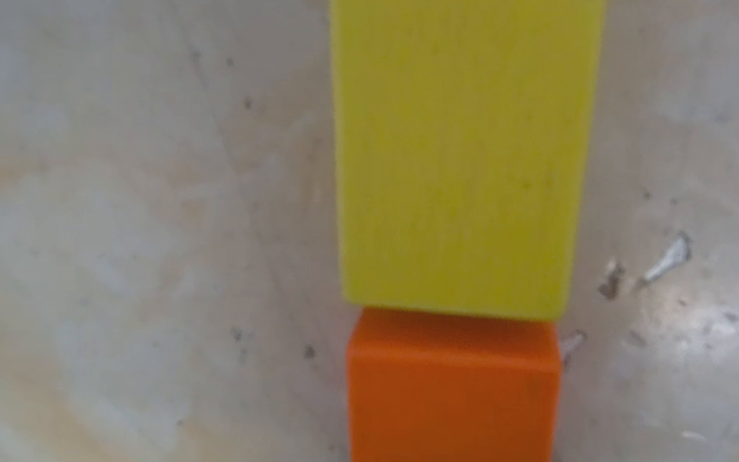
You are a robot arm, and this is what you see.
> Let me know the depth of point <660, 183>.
Roughly 6.4 centimetres.
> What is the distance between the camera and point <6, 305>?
Roughly 9.5 centimetres.
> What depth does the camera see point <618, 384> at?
Roughly 7.8 centimetres.
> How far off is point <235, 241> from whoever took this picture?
Roughly 8.1 centimetres.
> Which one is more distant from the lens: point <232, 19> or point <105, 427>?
Point <105, 427>.
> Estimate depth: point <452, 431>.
Roughly 7.3 centimetres.
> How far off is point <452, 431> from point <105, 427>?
Roughly 6.6 centimetres.
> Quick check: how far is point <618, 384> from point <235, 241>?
Roughly 6.1 centimetres.
